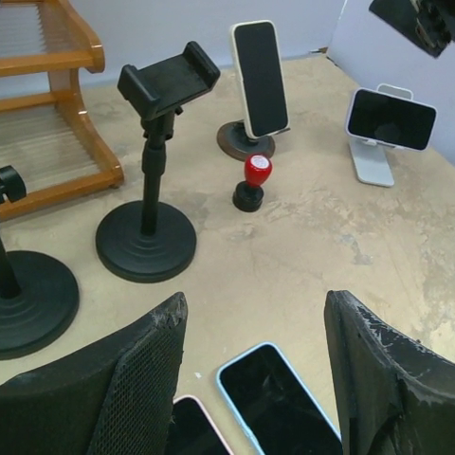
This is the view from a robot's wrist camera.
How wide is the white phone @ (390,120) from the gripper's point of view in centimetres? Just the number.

7.5

